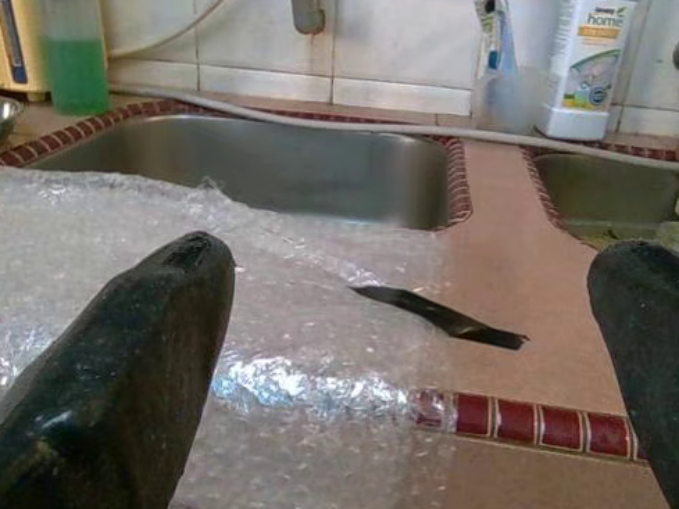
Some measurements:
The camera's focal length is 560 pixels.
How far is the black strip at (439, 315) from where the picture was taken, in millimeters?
The camera is 295 mm from the black strip at (439, 315).
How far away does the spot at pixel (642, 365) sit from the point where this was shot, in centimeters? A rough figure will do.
It's about 8 cm away.
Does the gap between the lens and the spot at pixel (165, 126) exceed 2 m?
No
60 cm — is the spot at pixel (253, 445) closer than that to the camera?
Yes
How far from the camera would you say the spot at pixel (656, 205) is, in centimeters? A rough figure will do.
65 cm from the camera.
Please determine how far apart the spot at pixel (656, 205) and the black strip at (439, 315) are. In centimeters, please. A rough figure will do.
49 cm
